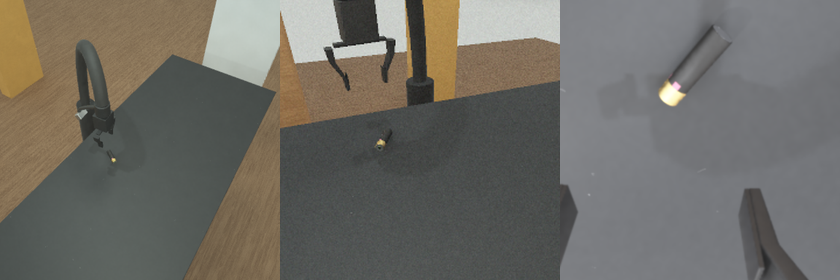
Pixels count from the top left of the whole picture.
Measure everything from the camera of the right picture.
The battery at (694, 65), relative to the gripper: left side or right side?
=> For the battery at (694, 65), it's right.
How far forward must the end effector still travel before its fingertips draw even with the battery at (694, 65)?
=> 114 mm ahead.
